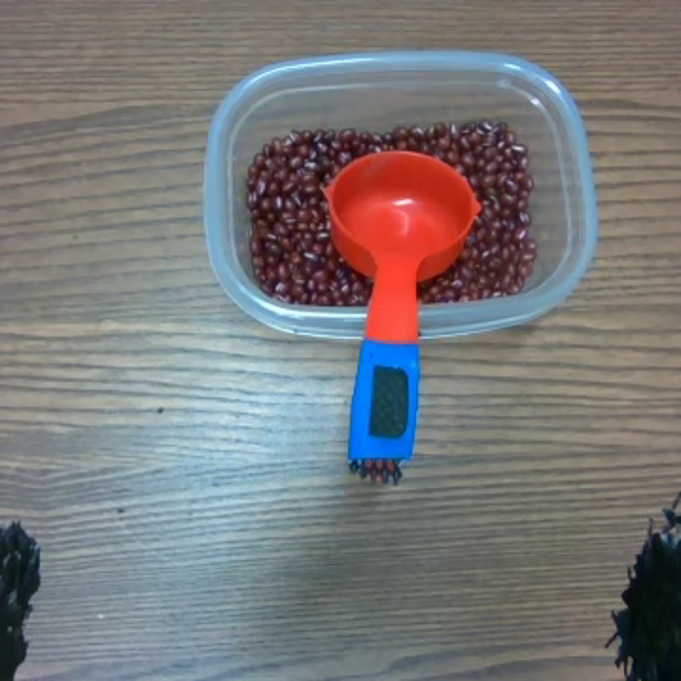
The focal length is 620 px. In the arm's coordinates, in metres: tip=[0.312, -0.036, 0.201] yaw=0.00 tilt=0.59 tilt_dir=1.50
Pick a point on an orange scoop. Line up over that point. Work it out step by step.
Orange scoop: at (401, 197)
Going straight down, the gripper lands at: (320, 477)
Error right in the picture ~ 0.037 m
Error up in the picture ~ 0.133 m
Picture right, in the arm's axes = (cos(yaw), sin(yaw)) = (cos(0.00), sin(0.00)) = (1.000, 0.000)
Picture up, in the arm's axes = (-sin(yaw), cos(yaw)) = (0.000, 1.000)
Move = error right * picture right + error up * picture up = 0.037 * (1.000, 0.000) + 0.133 * (0.000, 1.000) = (0.037, 0.133) m
Target = tip + move = (0.312, -0.036) + (0.037, 0.133) = (0.349, 0.097) m
Length of the move = sqrt(0.037**2 + 0.133**2) = 0.138 m
Lined up before the move (within 0.02 m)? 0.138 >= 0.02, so no
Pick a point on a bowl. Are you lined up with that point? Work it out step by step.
Bowl: at (379, 91)
Going straight down, the gripper lands at: (320, 477)
Error right in the picture ~ 0.023 m
Error up in the picture ~ 0.169 m
Picture right, in the arm's axes = (cos(yaw), sin(yaw)) = (cos(0.00), sin(0.00)) = (1.000, 0.000)
Picture up, in the arm's axes = (-sin(yaw), cos(yaw)) = (0.000, 1.000)
Move = error right * picture right + error up * picture up = 0.023 * (1.000, 0.000) + 0.169 * (0.000, 1.000) = (0.023, 0.169) m
Target = tip + move = (0.312, -0.036) + (0.023, 0.169) = (0.335, 0.133) m
Length of the move = sqrt(0.023**2 + 0.169**2) = 0.171 m
Lined up (within 0.02 m)? 0.171 >= 0.02, so no
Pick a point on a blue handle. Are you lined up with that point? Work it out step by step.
Blue handle: at (384, 390)
Going straight down, the gripper lands at: (320, 477)
Error right in the picture ~ 0.021 m
Error up in the picture ~ 0.035 m
Picture right, in the arm's axes = (cos(yaw), sin(yaw)) = (cos(0.00), sin(0.00)) = (1.000, 0.000)
Picture up, in the arm's axes = (-sin(yaw), cos(yaw)) = (0.000, 1.000)
Move = error right * picture right + error up * picture up = 0.021 * (1.000, 0.000) + 0.035 * (0.000, 1.000) = (0.021, 0.035) m
Target = tip + move = (0.312, -0.036) + (0.021, 0.035) = (0.333, -0.001) m
Length of the move = sqrt(0.021**2 + 0.035**2) = 0.041 m
Lined up (within 0.02 m)? 0.041 >= 0.02, so no
